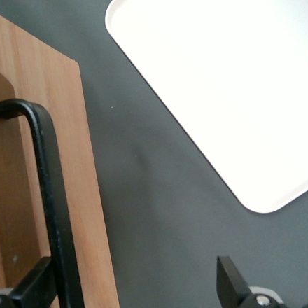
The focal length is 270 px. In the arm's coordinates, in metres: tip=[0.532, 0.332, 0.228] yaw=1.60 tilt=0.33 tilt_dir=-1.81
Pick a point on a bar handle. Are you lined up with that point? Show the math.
Bar handle: at (50, 203)
Spot straight below the gripper: (199, 197)
Error right in the image ≈ -0.034 m
Error up in the image ≈ 0.037 m, ignoring height (the point only appears below the landing spot because of the viewpoint)
Image right, in the arm's axes = (cos(yaw), sin(yaw)) = (cos(1.60), sin(1.60)) = (-0.029, 1.000)
Image up, in the arm's axes = (-sin(yaw), cos(yaw)) = (-1.000, -0.029)
Move = error right · image right + error up · image up = -0.034 · (-0.029, 1.000) + 0.037 · (-1.000, -0.029) = (-0.036, -0.035) m
New position = tip + move = (0.532, 0.332) + (-0.036, -0.035) = (0.496, 0.297) m
Distance to move = √((-0.036)² + (-0.035)²) = 0.050 m
Lined up (within 0.02 m)? 0.050 ≥ 0.02, so no
